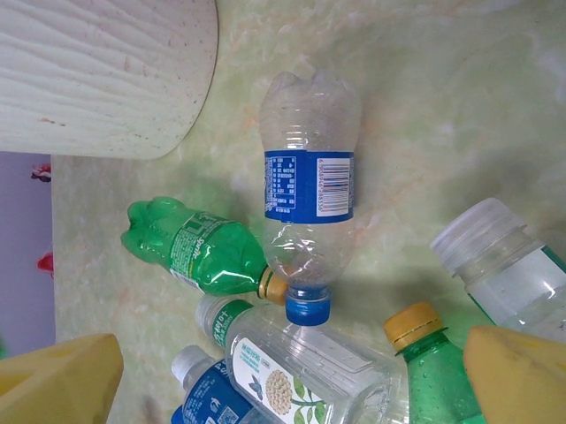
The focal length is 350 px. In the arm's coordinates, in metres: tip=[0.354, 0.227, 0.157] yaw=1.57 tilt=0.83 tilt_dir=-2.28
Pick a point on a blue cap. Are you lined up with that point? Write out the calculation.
Blue cap: at (308, 308)
Going straight down, the gripper lands at: (445, 284)
Error right in the picture ~ -0.074 m
Error up in the picture ~ -0.016 m
Picture right, in the arm's axes = (cos(yaw), sin(yaw)) = (cos(1.57), sin(1.57)) = (0.001, 1.000)
Picture up, in the arm's axes = (-sin(yaw), cos(yaw)) = (-1.000, 0.001)
Move = error right * picture right + error up * picture up = -0.074 * (0.001, 1.000) + (-0.016) * (-1.000, 0.001) = (0.016, -0.074) m
Target = tip + move = (0.354, 0.227) + (0.016, -0.074) = (0.370, 0.153) m
Length of the move = sqrt(0.016**2 + (-0.074)**2) = 0.076 m
Lined up (within 0.02 m)? 0.076 >= 0.02, so no
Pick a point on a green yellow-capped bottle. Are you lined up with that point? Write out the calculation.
Green yellow-capped bottle: at (190, 247)
Going straight down, the gripper lands at: (445, 284)
Error right in the picture ~ -0.162 m
Error up in the picture ~ 0.024 m
Picture right, in the arm's axes = (cos(yaw), sin(yaw)) = (cos(1.57), sin(1.57)) = (0.001, 1.000)
Picture up, in the arm's axes = (-sin(yaw), cos(yaw)) = (-1.000, 0.001)
Move = error right * picture right + error up * picture up = -0.162 * (0.001, 1.000) + 0.024 * (-1.000, 0.001) = (-0.024, -0.162) m
Target = tip + move = (0.354, 0.227) + (-0.024, -0.162) = (0.330, 0.065) m
Length of the move = sqrt((-0.024)**2 + (-0.162)**2) = 0.164 m
Lined up (within 0.02 m)? 0.164 >= 0.02, so no
